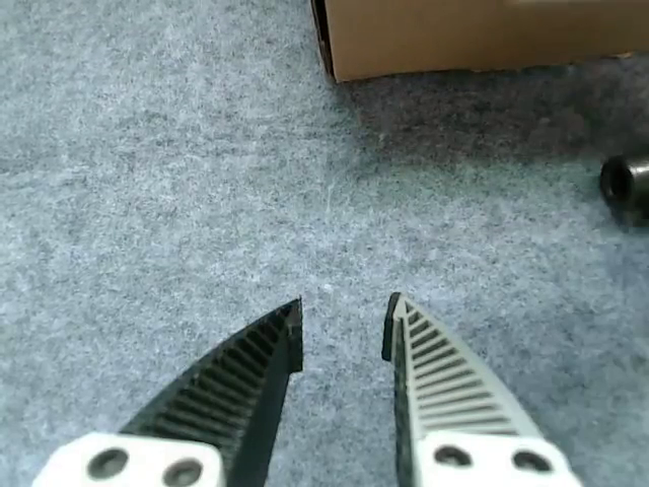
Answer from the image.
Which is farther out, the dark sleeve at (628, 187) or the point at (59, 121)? the point at (59, 121)
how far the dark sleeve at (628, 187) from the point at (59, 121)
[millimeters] 188 mm
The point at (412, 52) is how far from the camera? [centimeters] 13.8 cm
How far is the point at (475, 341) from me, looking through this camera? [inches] 5.6 in
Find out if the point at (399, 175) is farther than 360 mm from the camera no
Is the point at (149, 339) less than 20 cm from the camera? yes
